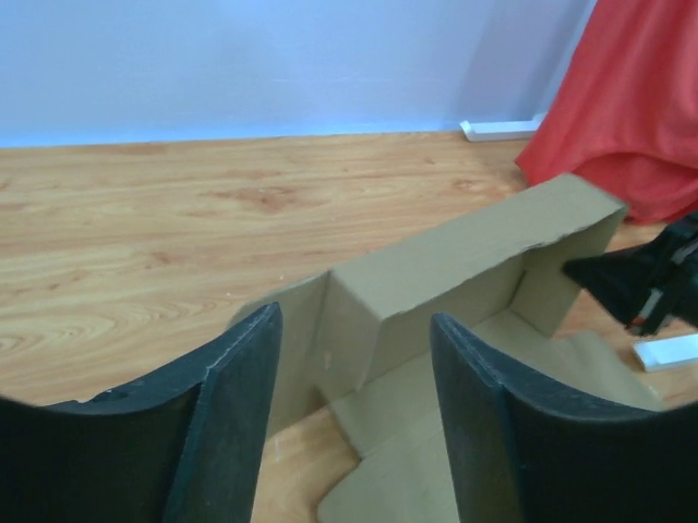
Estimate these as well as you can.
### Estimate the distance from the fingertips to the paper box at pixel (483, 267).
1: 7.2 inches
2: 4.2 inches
1

